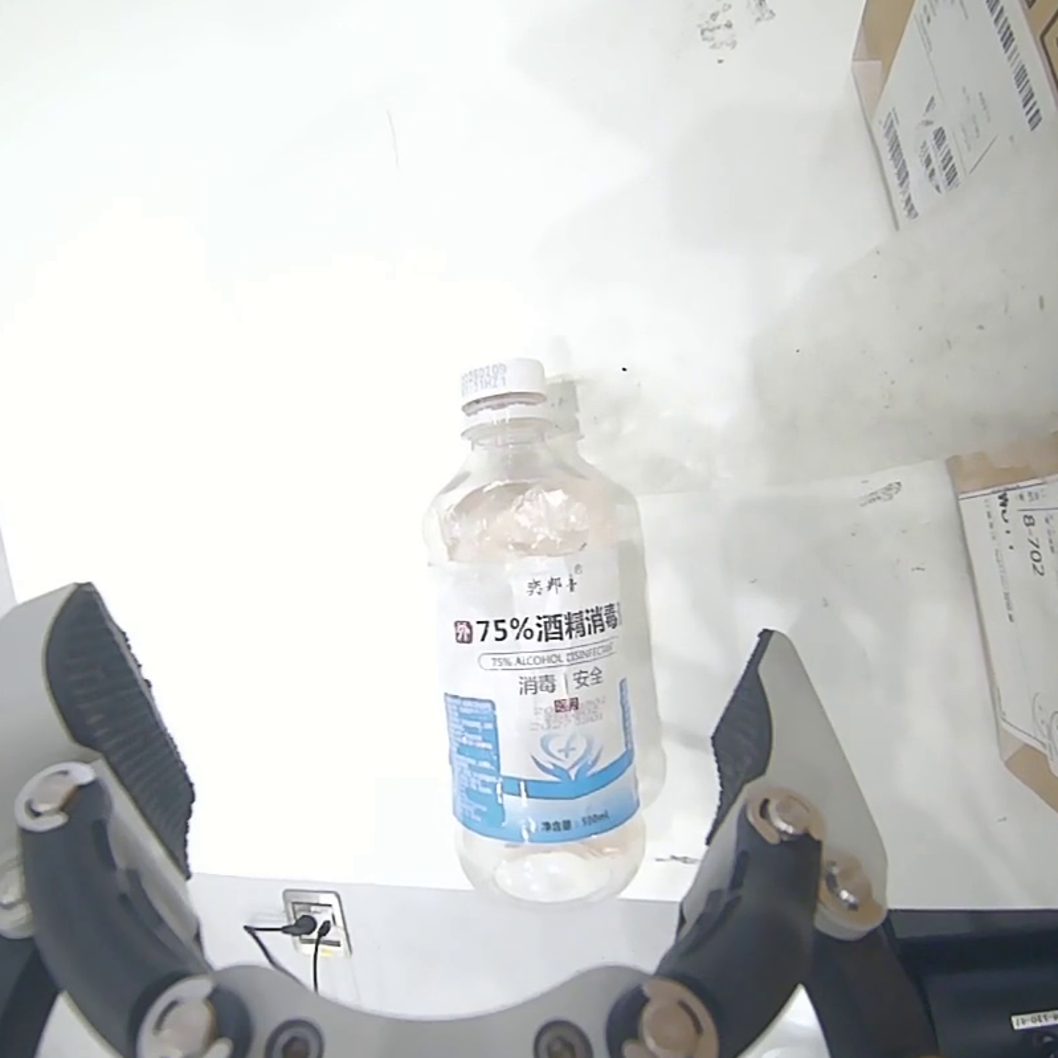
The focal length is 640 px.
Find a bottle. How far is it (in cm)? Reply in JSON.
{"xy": [527, 539], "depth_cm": 19.2}
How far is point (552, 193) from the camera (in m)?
0.227
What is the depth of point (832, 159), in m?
0.194
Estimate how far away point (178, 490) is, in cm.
30.8
